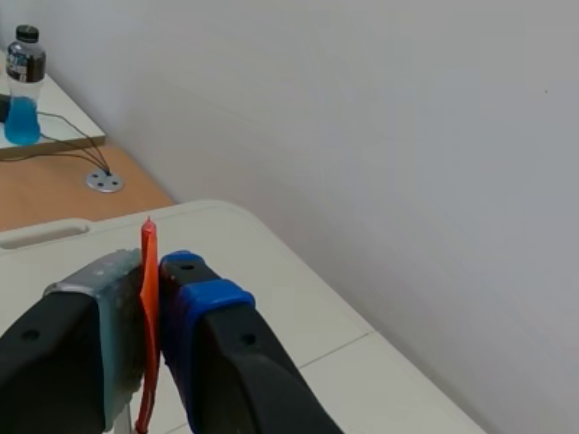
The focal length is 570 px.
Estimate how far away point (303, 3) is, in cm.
76.2
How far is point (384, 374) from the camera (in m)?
0.593
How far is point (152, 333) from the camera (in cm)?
12.0
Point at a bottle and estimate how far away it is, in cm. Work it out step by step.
Location: (23, 54)
Opposite edges: (23, 143), (27, 26)
Span in pixels = √((27 - 23)² + (143 - 26)²) = 117 px
Real span ≈ 22.4 cm
Distance from the camera = focal length · real span / span in pixels = 570 · 22.4 / 117 = 109.1 cm
